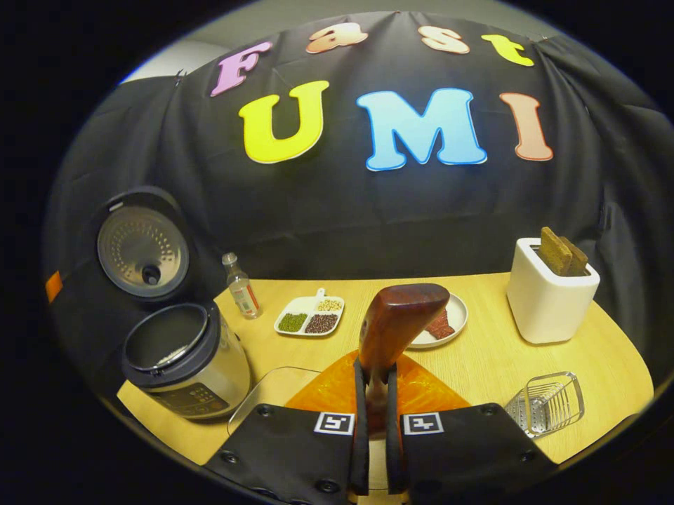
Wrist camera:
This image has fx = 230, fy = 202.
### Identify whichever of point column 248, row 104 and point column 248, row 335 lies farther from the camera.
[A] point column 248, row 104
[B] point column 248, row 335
[A]

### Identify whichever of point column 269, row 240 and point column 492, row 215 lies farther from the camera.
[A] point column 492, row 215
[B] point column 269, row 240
[B]

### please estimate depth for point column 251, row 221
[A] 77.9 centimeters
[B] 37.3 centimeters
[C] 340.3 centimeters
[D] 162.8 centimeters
[A]

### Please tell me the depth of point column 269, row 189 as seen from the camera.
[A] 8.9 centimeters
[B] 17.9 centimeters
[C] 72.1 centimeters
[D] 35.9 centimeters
[C]

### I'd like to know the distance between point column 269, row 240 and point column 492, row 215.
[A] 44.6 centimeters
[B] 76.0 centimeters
[B]

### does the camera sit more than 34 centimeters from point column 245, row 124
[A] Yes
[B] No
[A]

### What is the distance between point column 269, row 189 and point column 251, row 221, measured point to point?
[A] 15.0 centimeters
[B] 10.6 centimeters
[A]

